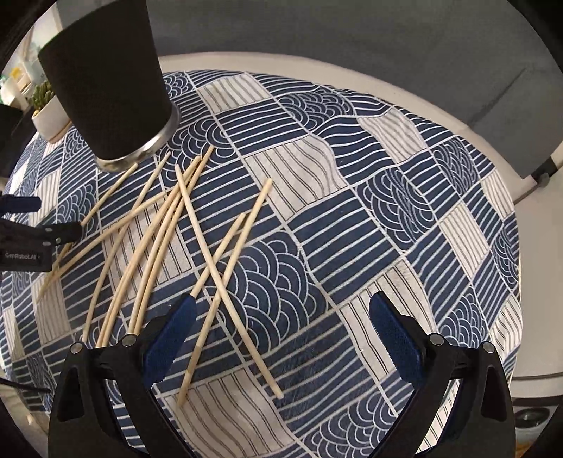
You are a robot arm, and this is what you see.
How far does the point at x=100, y=237 lie from the point of view of this shot? (in centimetres) Roughly is fine. Leave out the unit.
14

From the camera, how far is the point at x=285, y=409? (in centimetres) Roughly is fine. Leave out the unit.
11

Check which of the point at x=246, y=101 and the point at x=120, y=123 is farther from the camera.
point at x=246, y=101

Could you check if the point at x=147, y=257 is closer to the camera than 20cm?
yes

Less than 50cm from the camera: is that where the point at x=206, y=97 is?
yes

Is the point at x=438, y=242 out past 30cm from the camera?
no

